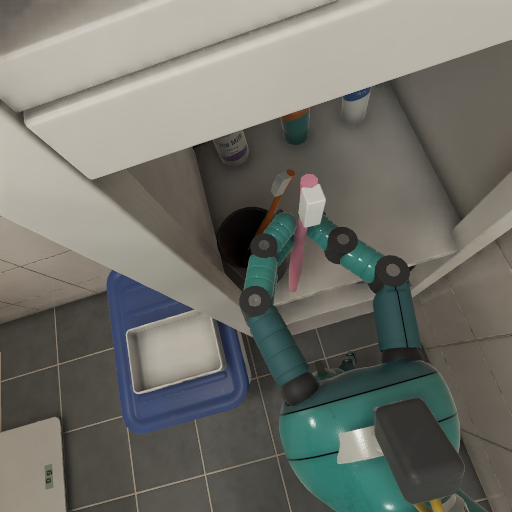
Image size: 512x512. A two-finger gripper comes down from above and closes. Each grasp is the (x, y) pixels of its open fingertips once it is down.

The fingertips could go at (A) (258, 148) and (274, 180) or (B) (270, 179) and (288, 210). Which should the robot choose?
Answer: B

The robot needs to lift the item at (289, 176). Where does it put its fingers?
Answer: [[263, 189], [304, 194]]

